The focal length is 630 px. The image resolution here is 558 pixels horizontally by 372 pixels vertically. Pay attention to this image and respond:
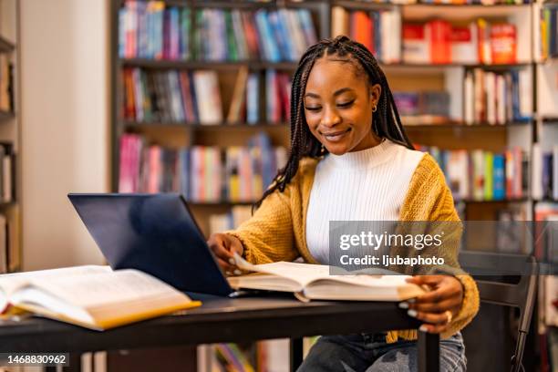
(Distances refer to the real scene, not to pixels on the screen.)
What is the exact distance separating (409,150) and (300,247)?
1.06 feet

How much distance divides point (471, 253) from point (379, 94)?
0.47 m

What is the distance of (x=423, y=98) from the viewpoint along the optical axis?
3377 millimetres

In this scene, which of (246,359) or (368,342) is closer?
(368,342)

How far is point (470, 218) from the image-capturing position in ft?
11.4

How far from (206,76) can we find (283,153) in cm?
53

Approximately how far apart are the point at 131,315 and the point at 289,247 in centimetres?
65

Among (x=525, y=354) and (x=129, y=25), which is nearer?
(x=525, y=354)

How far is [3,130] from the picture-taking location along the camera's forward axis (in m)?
2.81

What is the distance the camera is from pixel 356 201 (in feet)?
4.54

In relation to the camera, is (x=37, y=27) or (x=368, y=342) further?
(x=37, y=27)

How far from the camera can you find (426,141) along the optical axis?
3.49 metres

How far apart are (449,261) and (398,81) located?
98.0 inches

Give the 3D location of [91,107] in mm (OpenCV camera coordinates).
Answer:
(-866, -365, 2916)

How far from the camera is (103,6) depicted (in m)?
2.92

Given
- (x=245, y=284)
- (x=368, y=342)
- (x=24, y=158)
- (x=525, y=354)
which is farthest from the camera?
(x=24, y=158)

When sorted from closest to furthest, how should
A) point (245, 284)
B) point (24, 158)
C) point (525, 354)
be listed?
point (245, 284)
point (525, 354)
point (24, 158)

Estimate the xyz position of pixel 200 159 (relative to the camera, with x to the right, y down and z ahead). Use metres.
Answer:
(-0.38, -0.13, 3.07)

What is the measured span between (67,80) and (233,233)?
6.37ft

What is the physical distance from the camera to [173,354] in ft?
7.99

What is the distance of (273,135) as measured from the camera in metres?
3.33

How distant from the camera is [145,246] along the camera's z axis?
3.22ft

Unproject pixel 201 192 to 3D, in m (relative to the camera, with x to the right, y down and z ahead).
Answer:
(-0.37, 0.03, 3.07)
